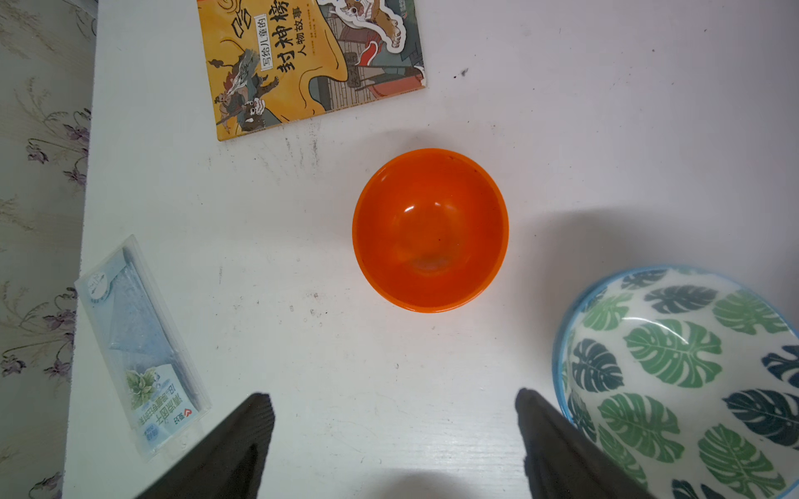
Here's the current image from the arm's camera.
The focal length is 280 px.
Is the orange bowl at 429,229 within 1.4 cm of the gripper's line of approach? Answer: no
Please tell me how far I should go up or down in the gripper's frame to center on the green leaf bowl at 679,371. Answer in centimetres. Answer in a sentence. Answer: In the gripper's own frame, the vertical correction needed to align with the green leaf bowl at 679,371 is 6.9 cm down.
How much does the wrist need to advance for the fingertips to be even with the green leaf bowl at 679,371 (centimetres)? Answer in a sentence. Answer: The fingertips would come level with the green leaf bowl at 679,371 after a forward move of 7.1 cm.
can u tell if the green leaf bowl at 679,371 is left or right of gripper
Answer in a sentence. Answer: The side of the gripper that the green leaf bowl at 679,371 is on is the right.
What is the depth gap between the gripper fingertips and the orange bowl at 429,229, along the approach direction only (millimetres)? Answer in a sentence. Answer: To be level with the orange bowl at 429,229, the gripper must still advance 164 mm.
